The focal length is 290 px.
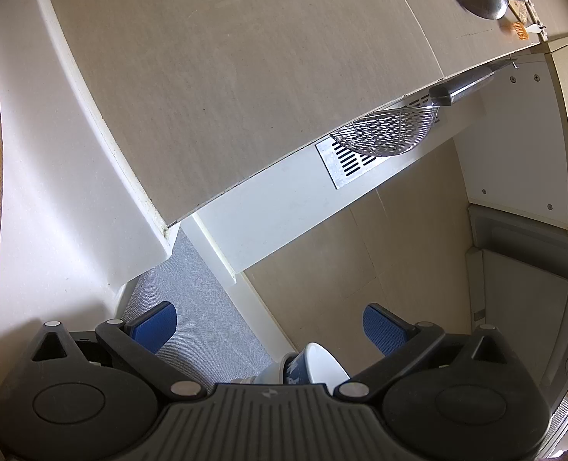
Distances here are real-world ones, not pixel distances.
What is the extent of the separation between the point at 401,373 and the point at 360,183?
647 mm

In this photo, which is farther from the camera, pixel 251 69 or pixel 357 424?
pixel 251 69

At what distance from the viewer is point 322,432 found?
1.80 inches

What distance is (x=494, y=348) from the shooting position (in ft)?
0.23

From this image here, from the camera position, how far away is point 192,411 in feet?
0.16

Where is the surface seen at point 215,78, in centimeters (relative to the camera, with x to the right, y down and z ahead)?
(-4.8, -10.8, 18.0)

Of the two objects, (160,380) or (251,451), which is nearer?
(251,451)

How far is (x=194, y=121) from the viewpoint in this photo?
18.7 centimetres

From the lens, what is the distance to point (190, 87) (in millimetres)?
178

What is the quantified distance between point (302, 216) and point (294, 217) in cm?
2.2

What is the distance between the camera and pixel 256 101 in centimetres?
19.0

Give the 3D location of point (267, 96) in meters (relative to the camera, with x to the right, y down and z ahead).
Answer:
(-0.012, -0.097, 0.191)

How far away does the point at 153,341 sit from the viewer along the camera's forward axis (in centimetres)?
11.3

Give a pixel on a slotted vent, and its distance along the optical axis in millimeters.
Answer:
(347,163), 652 millimeters

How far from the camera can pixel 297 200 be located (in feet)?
2.08

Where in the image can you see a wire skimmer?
[388,136]

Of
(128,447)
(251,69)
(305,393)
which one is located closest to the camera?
(128,447)

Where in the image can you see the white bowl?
(320,366)

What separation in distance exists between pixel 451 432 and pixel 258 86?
0.21 metres
